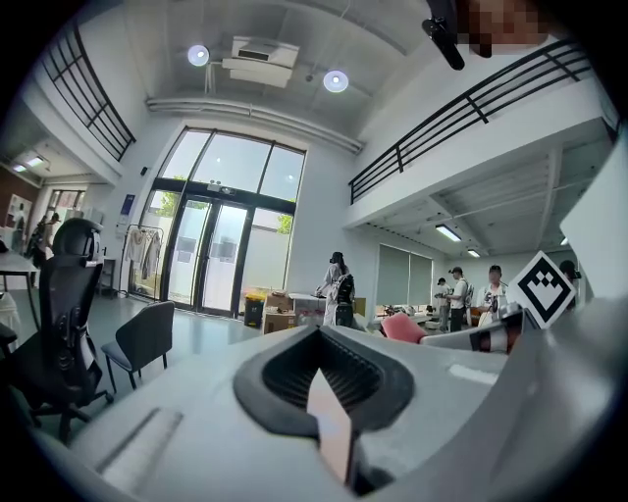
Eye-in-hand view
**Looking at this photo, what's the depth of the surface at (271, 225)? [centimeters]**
Looks like 312.1 centimeters.

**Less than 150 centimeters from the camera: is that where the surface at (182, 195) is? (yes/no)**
no

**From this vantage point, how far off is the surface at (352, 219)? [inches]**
121.8 inches.

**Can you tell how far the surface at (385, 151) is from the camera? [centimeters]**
Roughly 259.4 centimeters.

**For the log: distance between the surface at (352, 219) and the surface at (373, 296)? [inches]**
Close to 78.2 inches.

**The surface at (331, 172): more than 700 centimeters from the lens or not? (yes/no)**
no

